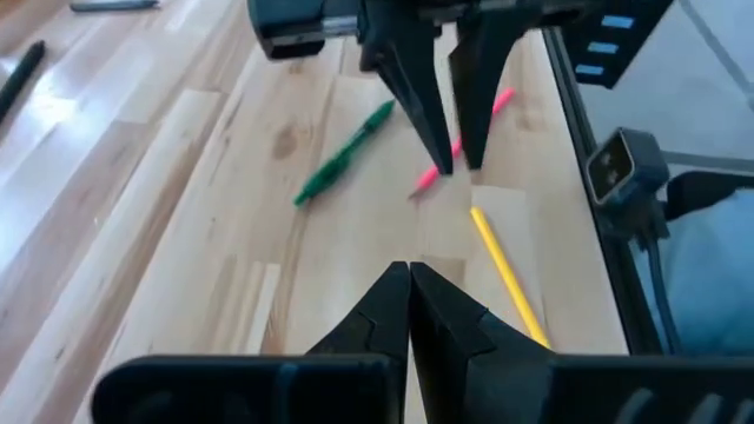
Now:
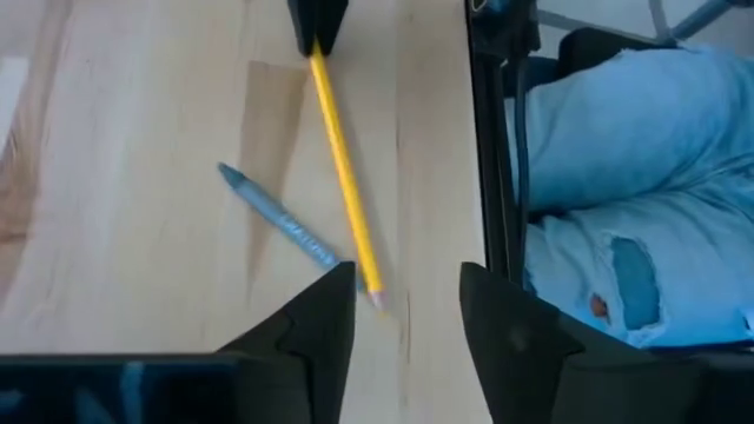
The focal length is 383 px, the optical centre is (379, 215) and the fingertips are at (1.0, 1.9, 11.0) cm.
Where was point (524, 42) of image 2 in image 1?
[652, 229]
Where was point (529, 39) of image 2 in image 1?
[655, 228]
